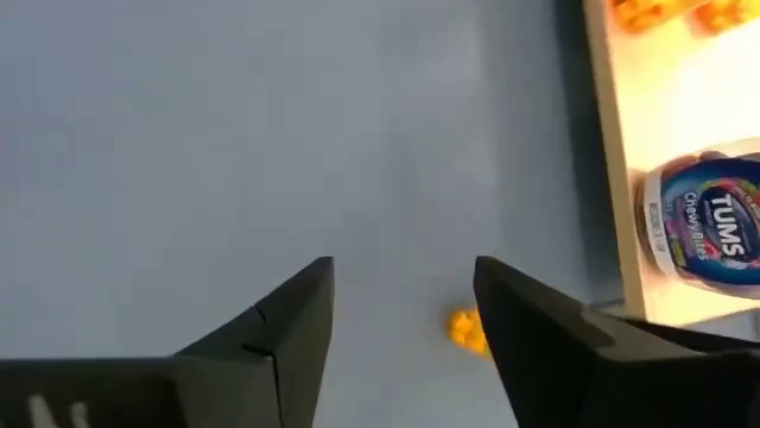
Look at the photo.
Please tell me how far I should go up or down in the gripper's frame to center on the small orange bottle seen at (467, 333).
Down by 8.1 centimetres.
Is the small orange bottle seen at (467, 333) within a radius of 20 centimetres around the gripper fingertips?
Yes.
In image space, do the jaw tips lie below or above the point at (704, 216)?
Below.
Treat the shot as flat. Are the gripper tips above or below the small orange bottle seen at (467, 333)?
Above.
